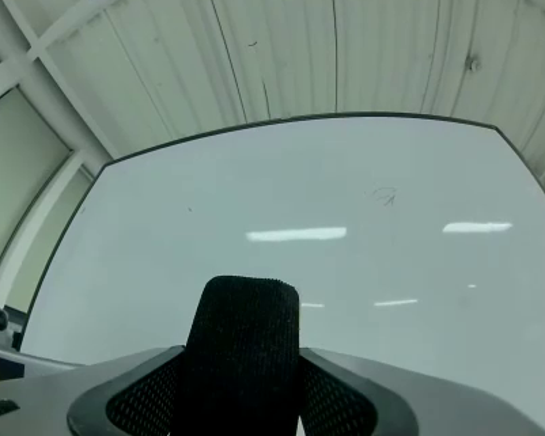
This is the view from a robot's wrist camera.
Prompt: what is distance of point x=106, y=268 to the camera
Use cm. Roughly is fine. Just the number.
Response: 30

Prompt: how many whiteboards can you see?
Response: there's one whiteboard.

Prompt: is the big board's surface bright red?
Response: no, it's white

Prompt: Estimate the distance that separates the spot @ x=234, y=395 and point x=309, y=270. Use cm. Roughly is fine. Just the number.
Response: 19

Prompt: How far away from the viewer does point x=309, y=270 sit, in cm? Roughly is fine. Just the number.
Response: 25

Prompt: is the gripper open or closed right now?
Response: it looks closed around a dark, fuzzy-looking block.

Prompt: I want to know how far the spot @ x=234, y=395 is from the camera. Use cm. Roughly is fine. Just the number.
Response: 7

